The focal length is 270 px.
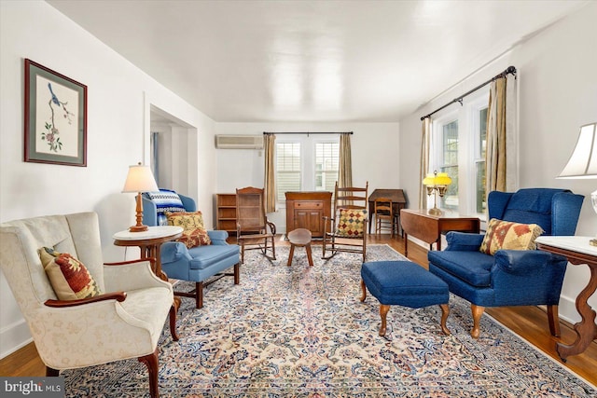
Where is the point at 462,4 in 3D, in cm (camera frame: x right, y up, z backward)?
(124, 147, -205)

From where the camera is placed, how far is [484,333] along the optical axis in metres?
1.98

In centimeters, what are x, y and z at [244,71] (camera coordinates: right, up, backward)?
(-64, 153, -325)

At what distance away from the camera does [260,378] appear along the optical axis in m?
1.53

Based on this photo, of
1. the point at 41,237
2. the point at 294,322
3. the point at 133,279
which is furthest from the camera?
the point at 294,322

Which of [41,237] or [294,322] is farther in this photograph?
[294,322]

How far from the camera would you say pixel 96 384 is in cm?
147

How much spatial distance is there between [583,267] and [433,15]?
231cm

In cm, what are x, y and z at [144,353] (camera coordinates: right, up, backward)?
(-73, -73, -129)

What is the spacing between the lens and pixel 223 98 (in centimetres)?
427

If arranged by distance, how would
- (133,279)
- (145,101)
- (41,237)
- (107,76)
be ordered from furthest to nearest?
(145,101)
(107,76)
(133,279)
(41,237)

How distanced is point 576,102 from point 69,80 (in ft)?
13.3

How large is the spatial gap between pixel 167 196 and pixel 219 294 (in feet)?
4.08

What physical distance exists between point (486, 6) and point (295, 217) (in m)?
3.84

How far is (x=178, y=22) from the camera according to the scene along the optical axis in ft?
7.47

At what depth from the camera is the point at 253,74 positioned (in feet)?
10.9

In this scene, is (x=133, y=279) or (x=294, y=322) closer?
(x=133, y=279)

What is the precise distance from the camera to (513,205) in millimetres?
2420

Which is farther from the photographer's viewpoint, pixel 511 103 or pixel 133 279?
pixel 511 103

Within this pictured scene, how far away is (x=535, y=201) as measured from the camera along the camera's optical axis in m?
2.21

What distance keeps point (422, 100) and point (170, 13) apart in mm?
3788

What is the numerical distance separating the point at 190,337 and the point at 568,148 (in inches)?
130

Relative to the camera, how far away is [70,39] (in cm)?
224
